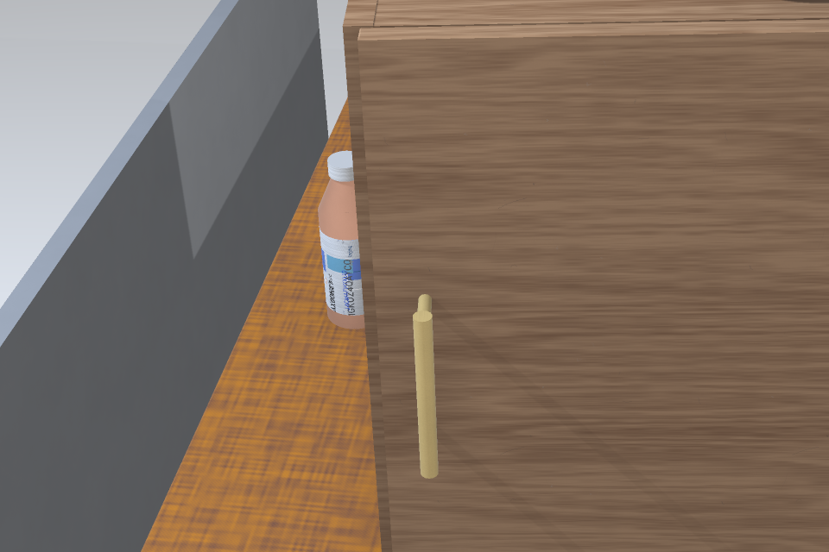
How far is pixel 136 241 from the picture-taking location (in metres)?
1.23

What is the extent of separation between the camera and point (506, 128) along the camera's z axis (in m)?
0.72

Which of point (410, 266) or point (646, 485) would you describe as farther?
point (646, 485)

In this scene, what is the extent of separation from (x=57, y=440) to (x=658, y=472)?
0.50m

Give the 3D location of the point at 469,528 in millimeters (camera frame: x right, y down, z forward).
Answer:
(36, 165, 888)

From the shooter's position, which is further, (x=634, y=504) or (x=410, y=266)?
(x=634, y=504)

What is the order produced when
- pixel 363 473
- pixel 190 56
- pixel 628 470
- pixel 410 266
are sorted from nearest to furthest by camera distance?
pixel 410 266
pixel 628 470
pixel 363 473
pixel 190 56

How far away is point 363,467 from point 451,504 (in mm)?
190

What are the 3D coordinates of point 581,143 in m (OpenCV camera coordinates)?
(0.089, -0.071, 0.725)

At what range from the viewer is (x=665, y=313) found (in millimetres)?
784

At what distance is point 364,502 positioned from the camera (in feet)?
3.36

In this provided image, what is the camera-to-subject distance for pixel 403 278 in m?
0.78

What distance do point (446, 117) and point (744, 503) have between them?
0.33 metres

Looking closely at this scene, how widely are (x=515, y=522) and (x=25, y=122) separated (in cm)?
258.9

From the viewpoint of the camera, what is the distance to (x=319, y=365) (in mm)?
1165

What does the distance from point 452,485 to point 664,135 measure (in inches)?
10.89

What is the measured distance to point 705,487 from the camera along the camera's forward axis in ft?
2.82

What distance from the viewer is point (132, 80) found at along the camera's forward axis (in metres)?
3.39

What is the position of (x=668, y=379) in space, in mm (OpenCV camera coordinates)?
(152, 62, 811)

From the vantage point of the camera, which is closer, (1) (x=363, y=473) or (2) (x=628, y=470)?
(2) (x=628, y=470)

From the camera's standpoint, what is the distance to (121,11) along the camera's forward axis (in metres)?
3.75

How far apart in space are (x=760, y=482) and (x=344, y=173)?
446mm

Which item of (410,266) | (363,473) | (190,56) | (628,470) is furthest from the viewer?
(190,56)
